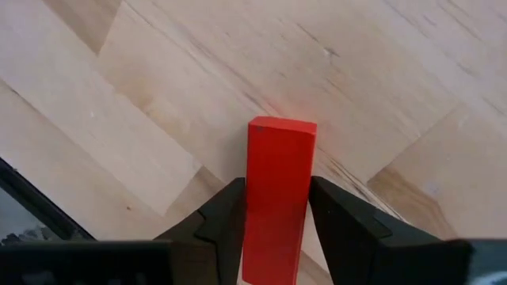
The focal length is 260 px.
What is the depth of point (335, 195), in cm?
8.5
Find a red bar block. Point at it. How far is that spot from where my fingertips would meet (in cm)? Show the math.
Where the fingertips would meet: at (283, 187), depth ≈ 10.9 cm
Red bar block: at (280, 137), depth ≈ 8.5 cm
Forward = object depth - fingertip depth = 8.5 - 10.9 = -2.4 cm
Right of the fingertips ≈ -0.3 cm
Down from the fingertips ≈ -2.1 cm
Straight-line distance = √(forward² + right² + down²) = √((-2.4)² + (-0.3)² + (-2.1)²) = 3.2 cm
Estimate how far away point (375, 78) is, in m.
0.081
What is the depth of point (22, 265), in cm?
3.6
